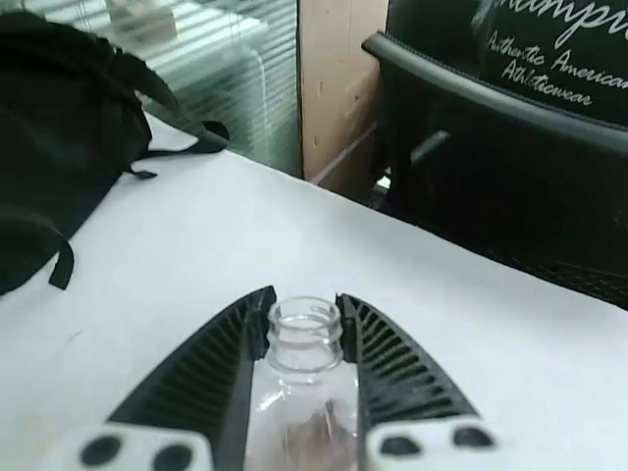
Q1. Point column 183, row 219 or point column 518, row 293, farther from camera? Tell me briefly.
A1. Farther: point column 183, row 219

Q2. How far is point column 56, row 29 from where the picture was taken in cm? Tell me briefly.
A2. That's 56.0 centimeters.

Q3. Range to point column 541, row 321 in cm? Tell me briefly.
A3. Roughly 47.2 centimeters from the viewpoint.

